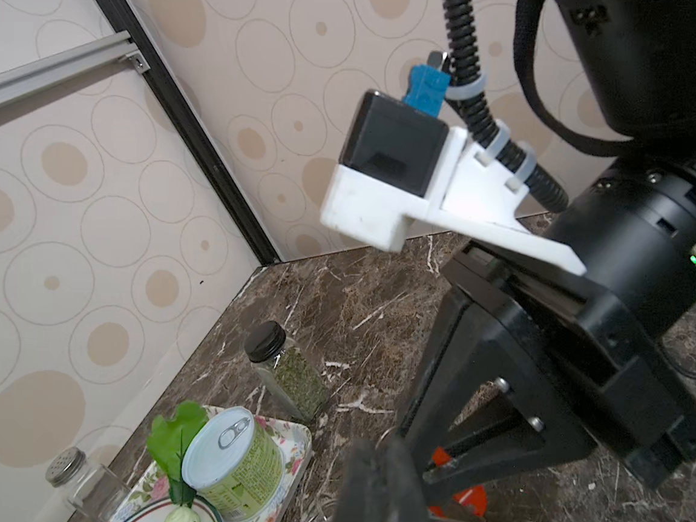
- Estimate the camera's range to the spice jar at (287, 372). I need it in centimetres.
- about 42.1 cm
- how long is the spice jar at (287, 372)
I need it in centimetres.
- about 11.2 cm
